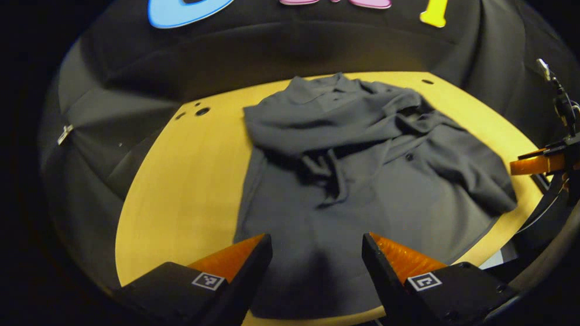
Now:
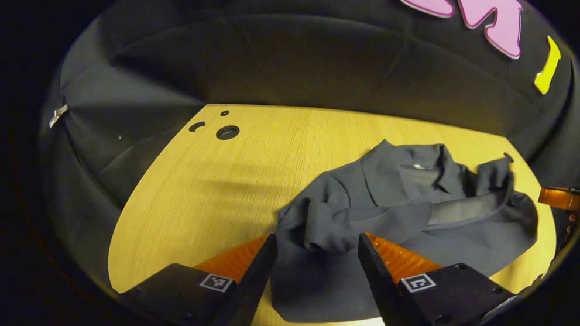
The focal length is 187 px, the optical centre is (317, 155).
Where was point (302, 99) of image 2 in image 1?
[247, 81]
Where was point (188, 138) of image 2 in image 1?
[178, 123]
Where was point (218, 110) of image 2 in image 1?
[192, 104]
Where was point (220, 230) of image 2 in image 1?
[207, 150]
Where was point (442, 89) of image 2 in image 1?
[338, 47]
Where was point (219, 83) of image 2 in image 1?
[191, 84]
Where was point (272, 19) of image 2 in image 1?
[215, 36]
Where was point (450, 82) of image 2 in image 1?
[342, 40]
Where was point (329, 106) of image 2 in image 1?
[266, 82]
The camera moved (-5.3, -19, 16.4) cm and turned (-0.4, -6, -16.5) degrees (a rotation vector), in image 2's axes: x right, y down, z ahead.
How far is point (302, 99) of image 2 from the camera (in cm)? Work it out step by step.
Match in image 1: (247, 81)
Lens distortion: too large to triangulate
Depth by eye ≈ 40.5 cm
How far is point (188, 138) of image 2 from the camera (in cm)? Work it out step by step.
Match in image 1: (178, 123)
Lens distortion: too large to triangulate
Depth by eye ≈ 34.5 cm
